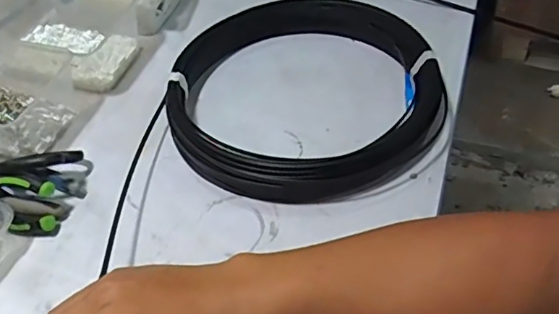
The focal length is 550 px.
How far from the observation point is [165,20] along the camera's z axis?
729 millimetres

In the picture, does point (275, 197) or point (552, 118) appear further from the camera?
point (552, 118)

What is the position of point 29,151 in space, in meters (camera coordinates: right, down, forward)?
(-0.255, -0.005, 0.559)

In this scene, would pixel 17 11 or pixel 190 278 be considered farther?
pixel 17 11

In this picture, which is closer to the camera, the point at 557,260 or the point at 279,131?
the point at 557,260

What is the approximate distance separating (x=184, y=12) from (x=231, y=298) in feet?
1.615

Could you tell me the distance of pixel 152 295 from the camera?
1.106ft

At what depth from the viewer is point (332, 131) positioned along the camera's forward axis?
55.8cm

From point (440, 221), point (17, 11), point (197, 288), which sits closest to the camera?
point (197, 288)

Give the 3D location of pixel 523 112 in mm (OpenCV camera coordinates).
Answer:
(680, -125, 1534)

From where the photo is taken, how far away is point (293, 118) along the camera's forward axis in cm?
56.9

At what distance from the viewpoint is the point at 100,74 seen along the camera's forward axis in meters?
0.620

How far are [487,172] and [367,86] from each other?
93.6 centimetres

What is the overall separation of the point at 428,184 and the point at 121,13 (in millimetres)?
415

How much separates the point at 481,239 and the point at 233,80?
1.119 feet

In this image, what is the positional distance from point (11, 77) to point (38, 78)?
0.041m

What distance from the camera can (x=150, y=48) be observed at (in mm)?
677

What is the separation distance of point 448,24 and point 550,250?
360mm

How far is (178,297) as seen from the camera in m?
0.342

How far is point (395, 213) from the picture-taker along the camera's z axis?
19.51 inches

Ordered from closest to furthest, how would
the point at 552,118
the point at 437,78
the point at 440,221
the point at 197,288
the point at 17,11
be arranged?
the point at 197,288
the point at 440,221
the point at 437,78
the point at 17,11
the point at 552,118

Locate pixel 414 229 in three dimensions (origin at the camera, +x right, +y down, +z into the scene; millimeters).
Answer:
(98, 53, 402)

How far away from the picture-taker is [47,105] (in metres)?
0.617
